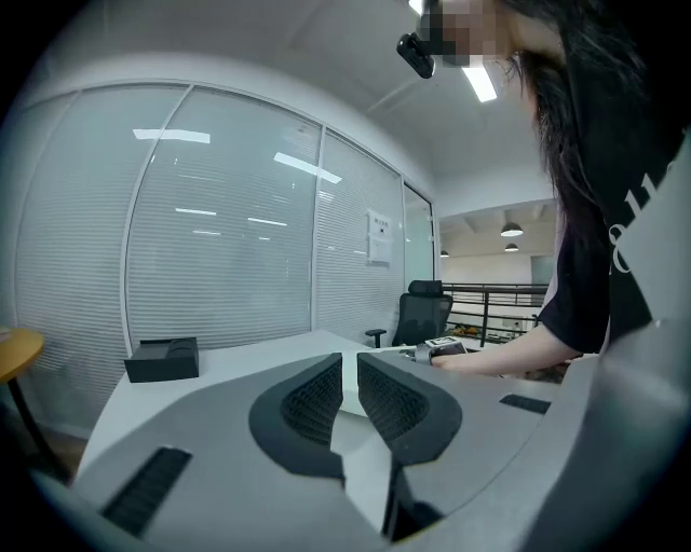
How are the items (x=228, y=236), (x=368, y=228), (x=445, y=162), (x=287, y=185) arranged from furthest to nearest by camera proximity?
(x=445, y=162)
(x=368, y=228)
(x=287, y=185)
(x=228, y=236)

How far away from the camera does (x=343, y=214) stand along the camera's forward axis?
1.175 meters

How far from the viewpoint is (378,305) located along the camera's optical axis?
1411 millimetres

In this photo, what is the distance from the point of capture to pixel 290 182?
918 mm

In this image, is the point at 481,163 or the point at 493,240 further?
the point at 493,240

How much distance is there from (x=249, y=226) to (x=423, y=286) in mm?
1465

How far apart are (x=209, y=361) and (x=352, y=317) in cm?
94.4

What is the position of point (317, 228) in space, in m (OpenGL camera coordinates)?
(-0.187, 0.319, -1.040)

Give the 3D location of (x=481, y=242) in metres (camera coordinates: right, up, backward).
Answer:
(4.203, 1.075, -4.194)

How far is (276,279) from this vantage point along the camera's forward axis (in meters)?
0.885

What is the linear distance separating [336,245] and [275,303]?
562 millimetres

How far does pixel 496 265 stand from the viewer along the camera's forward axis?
3.872m

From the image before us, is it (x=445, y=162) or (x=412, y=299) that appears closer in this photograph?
(x=412, y=299)

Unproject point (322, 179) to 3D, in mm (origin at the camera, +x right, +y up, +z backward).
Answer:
(-171, 690, -1053)

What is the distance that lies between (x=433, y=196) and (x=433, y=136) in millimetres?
1086

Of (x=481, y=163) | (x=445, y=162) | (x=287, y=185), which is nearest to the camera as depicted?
(x=287, y=185)

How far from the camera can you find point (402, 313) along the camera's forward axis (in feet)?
4.842

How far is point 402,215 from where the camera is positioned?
1658mm

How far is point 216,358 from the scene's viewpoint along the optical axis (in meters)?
0.505

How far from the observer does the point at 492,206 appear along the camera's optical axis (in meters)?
1.629

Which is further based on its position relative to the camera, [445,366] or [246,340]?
[246,340]

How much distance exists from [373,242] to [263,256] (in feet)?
2.895

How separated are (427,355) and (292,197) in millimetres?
1038
